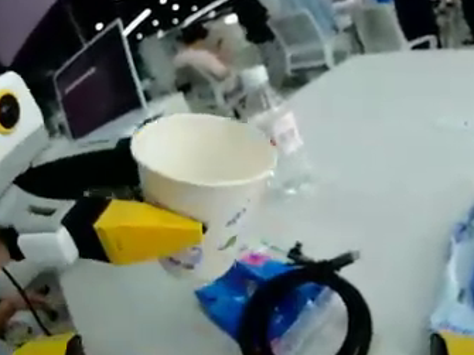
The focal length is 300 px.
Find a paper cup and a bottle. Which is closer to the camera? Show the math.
Paper cup: pixel (205, 164), depth ≈ 17.4 cm
Bottle: pixel (293, 177), depth ≈ 40.6 cm
Depths: 17.4 < 40.6
Closer: paper cup
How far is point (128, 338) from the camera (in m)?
0.30
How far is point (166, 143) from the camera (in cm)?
16.0
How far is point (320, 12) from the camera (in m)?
2.34
